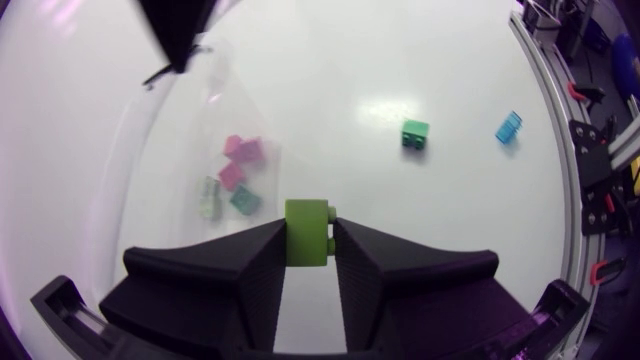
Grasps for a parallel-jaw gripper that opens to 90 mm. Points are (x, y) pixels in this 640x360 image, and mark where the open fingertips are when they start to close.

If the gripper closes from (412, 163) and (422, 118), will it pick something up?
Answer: Yes

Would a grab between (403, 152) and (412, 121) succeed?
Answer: Yes

